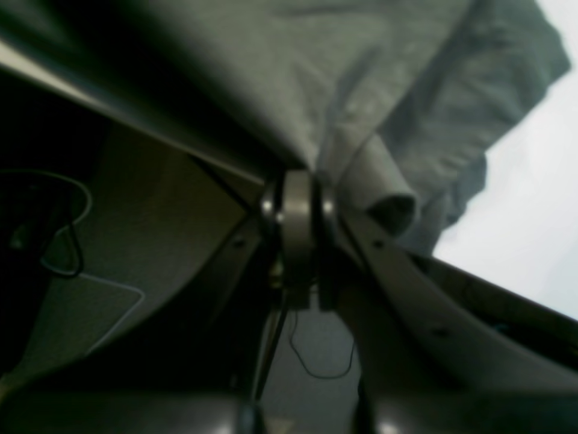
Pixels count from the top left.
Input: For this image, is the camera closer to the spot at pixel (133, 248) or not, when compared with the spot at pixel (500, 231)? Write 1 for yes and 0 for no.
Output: 0
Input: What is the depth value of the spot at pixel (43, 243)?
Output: 78.1 cm
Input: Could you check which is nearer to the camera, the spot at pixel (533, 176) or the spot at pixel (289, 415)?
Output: the spot at pixel (533, 176)
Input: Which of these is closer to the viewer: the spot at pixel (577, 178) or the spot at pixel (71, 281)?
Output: the spot at pixel (577, 178)
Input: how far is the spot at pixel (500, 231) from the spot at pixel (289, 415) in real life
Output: 112.5 cm
